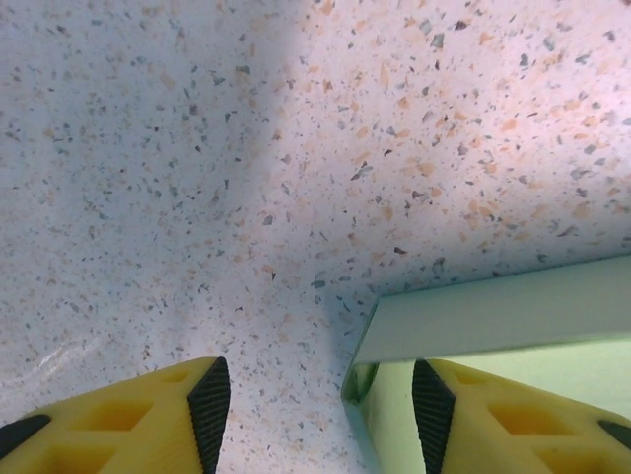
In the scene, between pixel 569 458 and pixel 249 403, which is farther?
pixel 249 403

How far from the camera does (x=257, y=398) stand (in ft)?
0.514

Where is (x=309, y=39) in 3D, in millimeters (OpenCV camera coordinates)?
(-2, -51, 99)

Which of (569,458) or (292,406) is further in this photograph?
(292,406)

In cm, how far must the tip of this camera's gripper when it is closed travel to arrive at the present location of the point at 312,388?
5.8

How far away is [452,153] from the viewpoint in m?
0.100

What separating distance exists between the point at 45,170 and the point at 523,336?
0.543 ft

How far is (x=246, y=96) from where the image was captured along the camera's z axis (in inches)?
4.33

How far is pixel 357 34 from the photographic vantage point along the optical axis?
95 mm

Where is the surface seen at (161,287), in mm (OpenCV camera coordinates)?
(-60, 20, 149)

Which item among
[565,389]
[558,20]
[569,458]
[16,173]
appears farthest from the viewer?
[16,173]

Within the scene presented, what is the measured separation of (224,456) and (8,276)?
0.430 ft

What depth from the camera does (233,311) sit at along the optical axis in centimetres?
14.3

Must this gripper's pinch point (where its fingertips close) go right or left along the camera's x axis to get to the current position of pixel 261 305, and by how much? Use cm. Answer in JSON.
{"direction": "left", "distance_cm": 2.0}

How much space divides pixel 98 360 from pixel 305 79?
162 mm

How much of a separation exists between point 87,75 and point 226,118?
5.1 centimetres

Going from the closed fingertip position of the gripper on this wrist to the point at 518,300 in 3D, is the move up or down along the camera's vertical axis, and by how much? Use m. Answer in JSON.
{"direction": "up", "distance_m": 0.019}

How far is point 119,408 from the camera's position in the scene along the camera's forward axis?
6.9cm

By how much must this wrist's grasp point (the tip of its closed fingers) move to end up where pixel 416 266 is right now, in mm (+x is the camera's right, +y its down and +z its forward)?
(29, -25, 21)

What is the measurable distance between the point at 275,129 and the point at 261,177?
15 mm

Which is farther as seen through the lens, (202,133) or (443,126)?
(202,133)

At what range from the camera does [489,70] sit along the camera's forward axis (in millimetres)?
90

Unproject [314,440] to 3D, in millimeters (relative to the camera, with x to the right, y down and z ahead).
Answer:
(-1, 84, 157)

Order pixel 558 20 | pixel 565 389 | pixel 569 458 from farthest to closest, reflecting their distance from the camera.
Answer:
pixel 565 389 > pixel 558 20 > pixel 569 458

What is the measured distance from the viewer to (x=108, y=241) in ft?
0.486

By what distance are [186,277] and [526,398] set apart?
115 mm

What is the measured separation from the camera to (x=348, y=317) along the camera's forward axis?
0.128 metres
